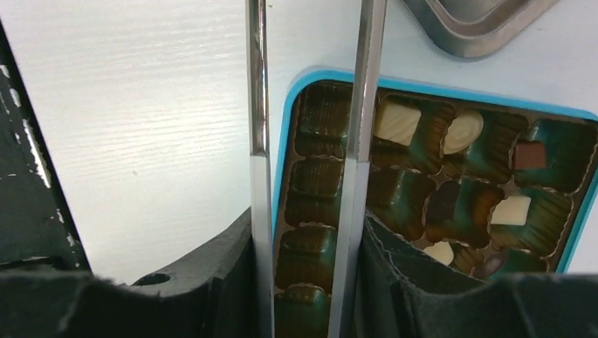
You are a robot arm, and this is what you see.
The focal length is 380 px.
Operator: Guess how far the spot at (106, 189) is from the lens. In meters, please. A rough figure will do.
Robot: 0.26 m
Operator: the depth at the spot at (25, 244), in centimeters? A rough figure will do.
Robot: 27 cm
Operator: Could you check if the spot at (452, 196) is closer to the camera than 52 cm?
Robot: Yes
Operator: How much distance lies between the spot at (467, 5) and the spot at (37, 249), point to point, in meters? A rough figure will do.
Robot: 0.34 m
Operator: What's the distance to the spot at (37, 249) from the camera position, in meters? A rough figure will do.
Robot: 0.28 m
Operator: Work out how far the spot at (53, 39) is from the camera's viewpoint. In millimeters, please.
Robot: 234 mm
